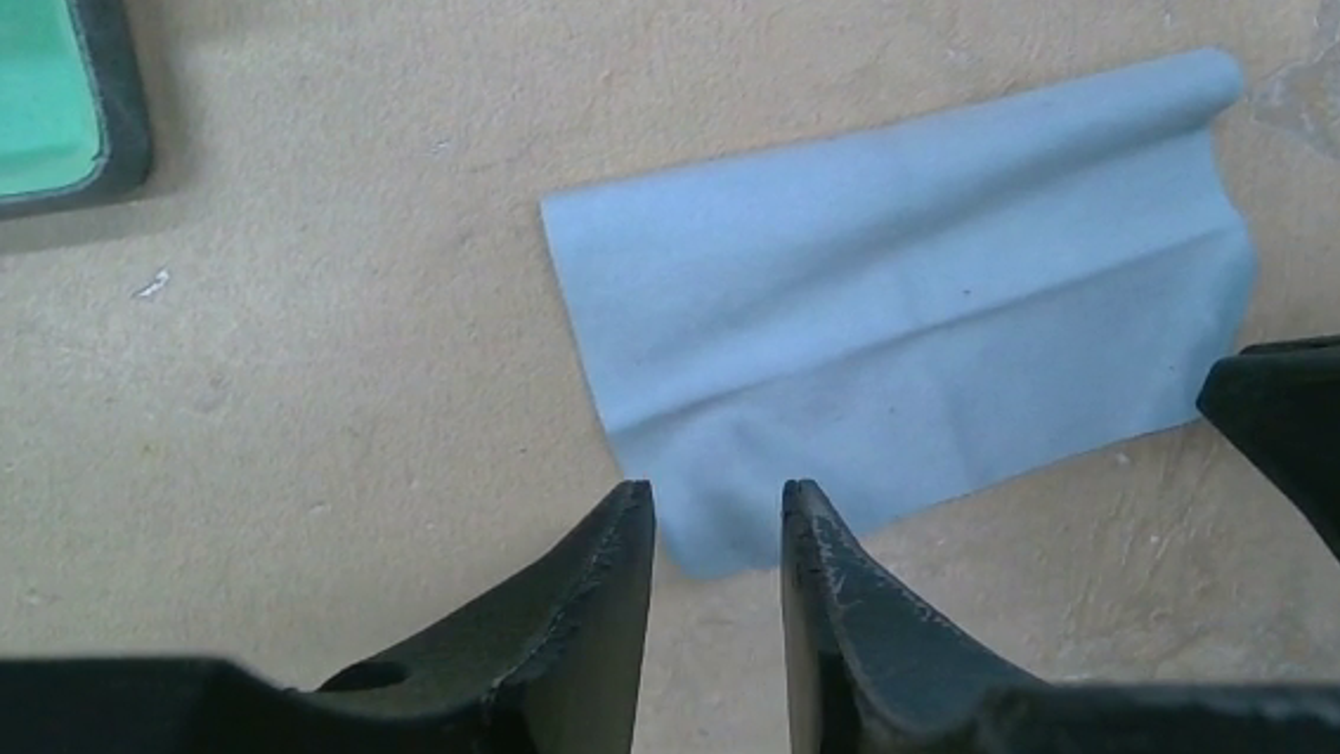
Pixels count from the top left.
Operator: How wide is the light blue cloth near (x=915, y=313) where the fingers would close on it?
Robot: Maybe 7.5 centimeters.
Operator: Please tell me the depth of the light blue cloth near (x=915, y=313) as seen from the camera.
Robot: Around 18.4 centimeters.
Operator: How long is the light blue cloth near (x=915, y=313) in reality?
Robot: Somewhere around 14.0 centimeters.
